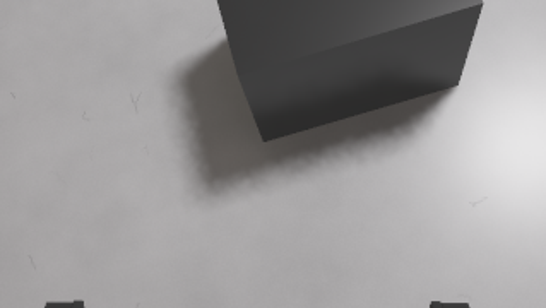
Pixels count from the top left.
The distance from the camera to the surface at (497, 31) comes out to 30.1cm.
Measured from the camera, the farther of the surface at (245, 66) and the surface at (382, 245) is the surface at (382, 245).
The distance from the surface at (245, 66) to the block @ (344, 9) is 4.0cm.
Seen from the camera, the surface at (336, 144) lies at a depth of 29.4cm.
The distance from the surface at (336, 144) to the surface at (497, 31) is 8.6cm.
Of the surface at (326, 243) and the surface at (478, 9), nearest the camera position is the surface at (478, 9).
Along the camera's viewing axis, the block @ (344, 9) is 23.8cm out.
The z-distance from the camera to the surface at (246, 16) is 24.1cm.
